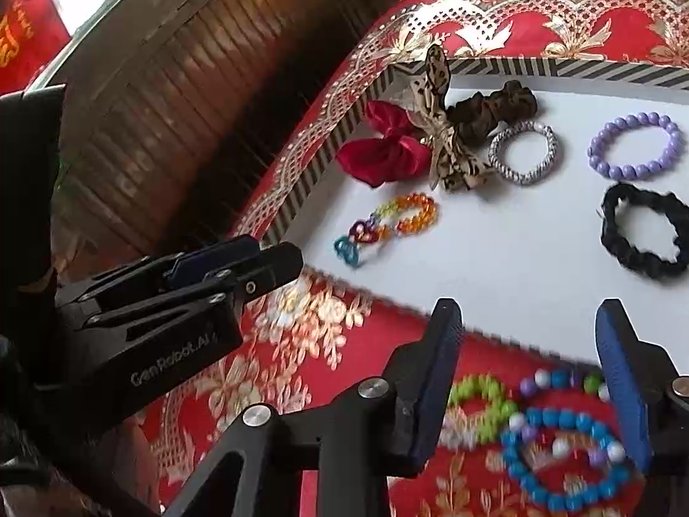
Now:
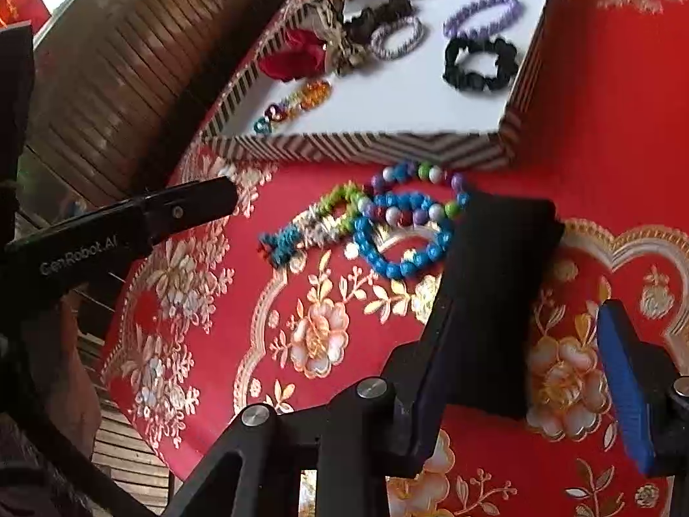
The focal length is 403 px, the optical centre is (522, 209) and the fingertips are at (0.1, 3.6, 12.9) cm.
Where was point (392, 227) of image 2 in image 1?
[555, 455]
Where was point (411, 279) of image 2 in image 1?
[578, 512]
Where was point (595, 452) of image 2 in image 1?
out of view
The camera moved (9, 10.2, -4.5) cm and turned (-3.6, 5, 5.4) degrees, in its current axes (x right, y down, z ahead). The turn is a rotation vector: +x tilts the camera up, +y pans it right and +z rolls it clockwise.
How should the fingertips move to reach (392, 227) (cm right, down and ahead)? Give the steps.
In image 1: (555, 455)
Lens distortion: too large to triangulate
Estimated depth ≈ 24.2 cm
Right of the camera ≈ -8.1 cm
Down from the camera ≈ 1.1 cm
From the fingertips = (right, down, depth) - fingertips = (-8.1, 1.1, 24.2) - (0.1, 3.6, 12.9) = (-8.2, -2.5, 11.3) cm
Is that point where the fingertips would close? no
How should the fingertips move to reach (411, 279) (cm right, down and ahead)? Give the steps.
In image 1: (578, 512)
Lens distortion: too large to triangulate
Estimated depth ≈ 22.0 cm
Right of the camera ≈ -6.2 cm
Down from the camera ≈ 3.9 cm
From the fingertips = (right, down, depth) - fingertips = (-6.2, 3.9, 22.0) - (0.1, 3.6, 12.9) = (-6.3, 0.3, 9.1) cm
Is that point where the fingertips would close? no
